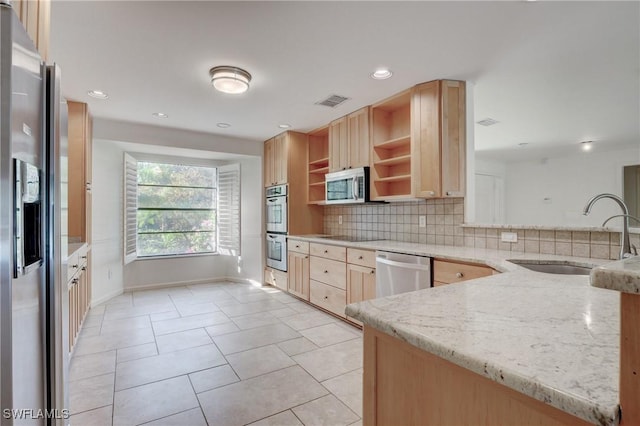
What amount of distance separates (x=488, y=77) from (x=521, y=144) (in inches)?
133

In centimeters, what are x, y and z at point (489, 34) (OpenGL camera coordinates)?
(116, 122, -215)

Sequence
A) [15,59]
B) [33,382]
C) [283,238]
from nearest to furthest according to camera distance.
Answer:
[15,59] → [33,382] → [283,238]

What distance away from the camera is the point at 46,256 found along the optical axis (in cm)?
117

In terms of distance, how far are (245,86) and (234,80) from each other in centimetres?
12

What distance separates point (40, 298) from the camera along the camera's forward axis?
43.8 inches

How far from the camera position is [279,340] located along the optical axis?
2.98 m

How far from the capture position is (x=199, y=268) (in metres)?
5.49

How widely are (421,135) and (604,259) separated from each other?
1.66 meters

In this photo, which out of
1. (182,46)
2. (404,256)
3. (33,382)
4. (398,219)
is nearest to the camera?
(33,382)

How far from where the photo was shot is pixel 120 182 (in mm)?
4645

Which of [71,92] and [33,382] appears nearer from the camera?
[33,382]

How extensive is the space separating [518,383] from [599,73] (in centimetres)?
349

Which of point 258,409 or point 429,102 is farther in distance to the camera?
point 429,102

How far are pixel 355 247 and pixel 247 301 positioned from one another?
6.19 feet

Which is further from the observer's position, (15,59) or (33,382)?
(33,382)

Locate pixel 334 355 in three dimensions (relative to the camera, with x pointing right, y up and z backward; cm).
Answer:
(12, -121, -267)

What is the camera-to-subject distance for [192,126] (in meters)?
4.43

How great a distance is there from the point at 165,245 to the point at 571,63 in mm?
5699

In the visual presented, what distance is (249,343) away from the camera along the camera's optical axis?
2.91 metres

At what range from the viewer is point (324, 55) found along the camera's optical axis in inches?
95.8

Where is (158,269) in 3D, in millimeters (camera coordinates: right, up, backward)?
(-2630, -920, -5117)

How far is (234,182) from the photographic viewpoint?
5.50 m
